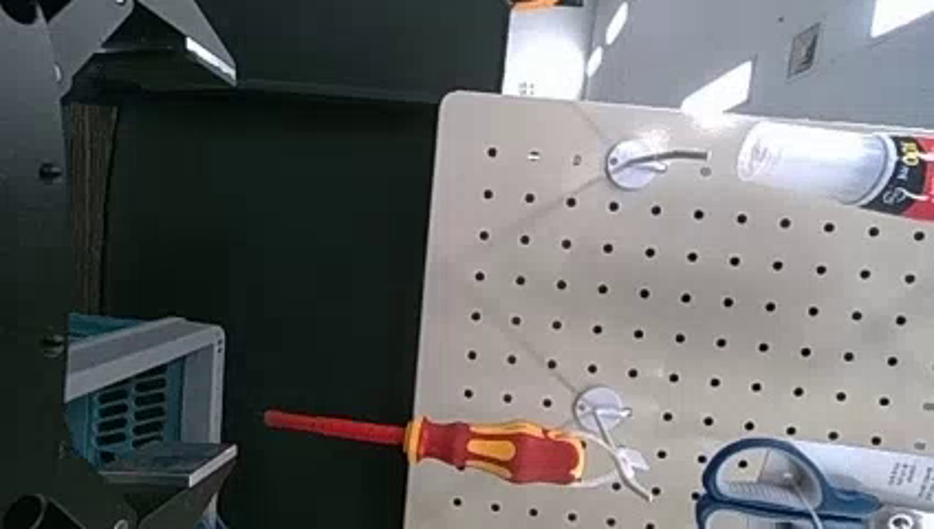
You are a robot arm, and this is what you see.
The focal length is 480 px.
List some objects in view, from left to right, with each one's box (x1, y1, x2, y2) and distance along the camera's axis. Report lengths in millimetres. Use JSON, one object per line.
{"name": "teal plastic crate", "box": [66, 315, 185, 467], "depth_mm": 289}
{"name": "red and yellow screwdriver", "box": [264, 410, 586, 485], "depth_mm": 261}
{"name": "white pegboard", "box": [405, 93, 934, 529], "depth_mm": 331}
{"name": "blue-handled scissors", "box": [696, 439, 932, 529], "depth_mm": 252}
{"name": "clear plastic tube", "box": [738, 123, 890, 205], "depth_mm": 224}

